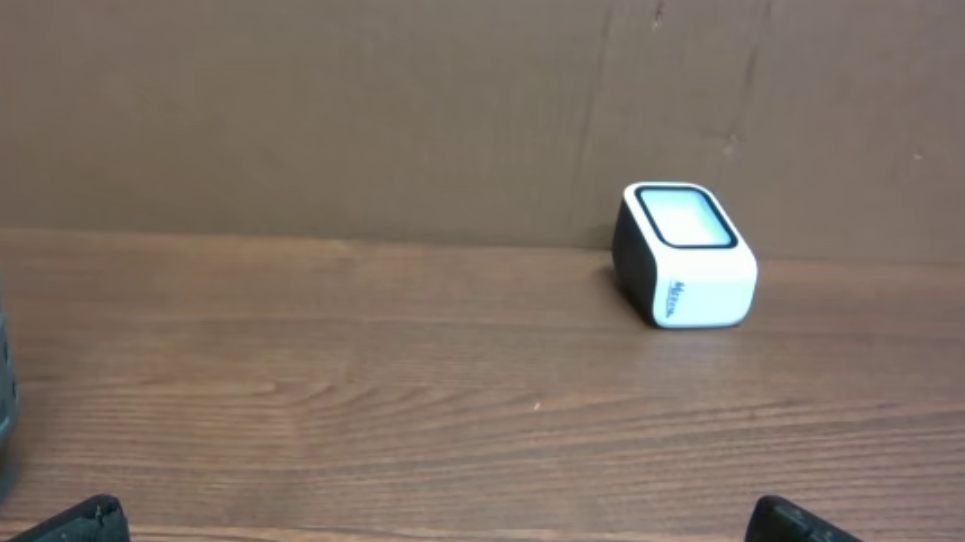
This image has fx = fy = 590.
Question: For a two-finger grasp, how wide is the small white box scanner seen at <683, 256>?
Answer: 11.4 cm

